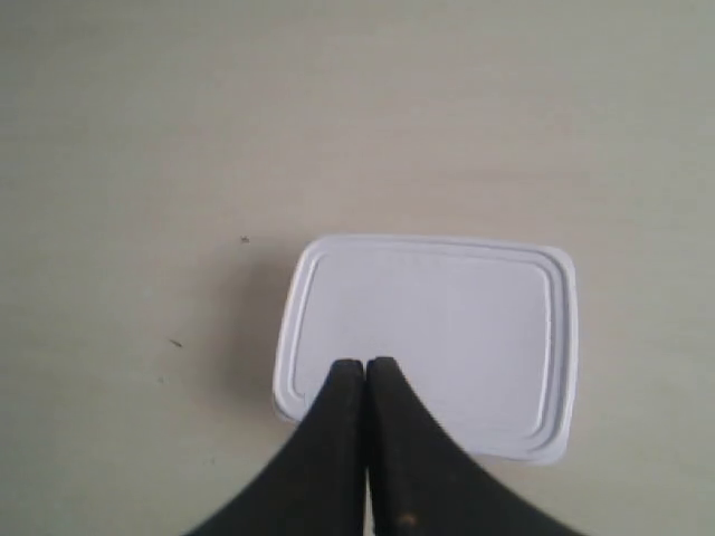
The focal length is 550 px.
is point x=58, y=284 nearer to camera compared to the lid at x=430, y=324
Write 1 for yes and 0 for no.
0
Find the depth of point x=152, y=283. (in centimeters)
I'd estimate 50.6 centimeters.
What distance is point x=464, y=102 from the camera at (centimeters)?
48.7 centimeters.
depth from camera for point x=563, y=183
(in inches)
16.9 inches, roughly.
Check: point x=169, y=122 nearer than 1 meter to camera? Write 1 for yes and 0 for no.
1
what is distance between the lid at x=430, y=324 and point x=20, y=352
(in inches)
About 15.7 inches, straight-line.
